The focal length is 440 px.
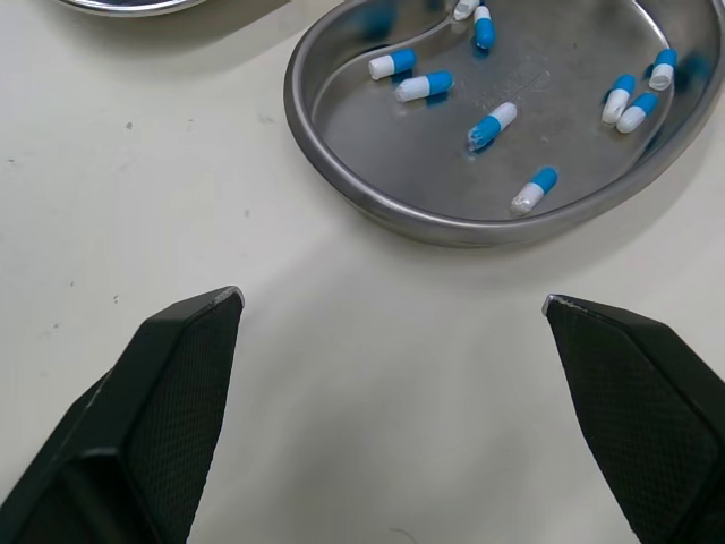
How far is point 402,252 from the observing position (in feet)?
0.48

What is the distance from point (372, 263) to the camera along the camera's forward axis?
14.6 centimetres

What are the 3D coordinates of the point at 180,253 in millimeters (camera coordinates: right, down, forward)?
(-60, -7, 146)

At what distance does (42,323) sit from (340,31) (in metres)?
0.14

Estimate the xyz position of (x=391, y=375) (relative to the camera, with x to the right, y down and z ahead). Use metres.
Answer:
(0.009, 0.030, 0.131)

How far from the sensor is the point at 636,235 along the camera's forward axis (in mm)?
152

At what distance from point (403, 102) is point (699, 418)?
0.468 ft

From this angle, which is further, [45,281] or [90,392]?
[45,281]

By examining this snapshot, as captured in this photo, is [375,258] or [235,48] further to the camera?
[235,48]

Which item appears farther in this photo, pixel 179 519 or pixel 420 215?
pixel 420 215

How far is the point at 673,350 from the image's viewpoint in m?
0.07

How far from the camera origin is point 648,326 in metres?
0.07

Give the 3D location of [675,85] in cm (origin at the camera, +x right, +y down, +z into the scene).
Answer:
(12.3, -7.4, 17.0)

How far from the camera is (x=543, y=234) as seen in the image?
5.19 inches

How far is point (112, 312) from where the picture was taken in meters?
0.14

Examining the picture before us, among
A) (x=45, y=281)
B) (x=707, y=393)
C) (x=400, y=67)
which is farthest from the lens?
(x=400, y=67)

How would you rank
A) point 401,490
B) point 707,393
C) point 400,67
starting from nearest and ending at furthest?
point 707,393 → point 401,490 → point 400,67

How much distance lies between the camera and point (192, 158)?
0.16 metres

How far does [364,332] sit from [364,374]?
0.01 meters

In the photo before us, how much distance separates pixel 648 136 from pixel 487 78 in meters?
0.06

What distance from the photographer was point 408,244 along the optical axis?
0.15 m

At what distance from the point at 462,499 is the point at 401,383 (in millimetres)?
34

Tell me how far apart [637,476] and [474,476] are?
5.5 centimetres
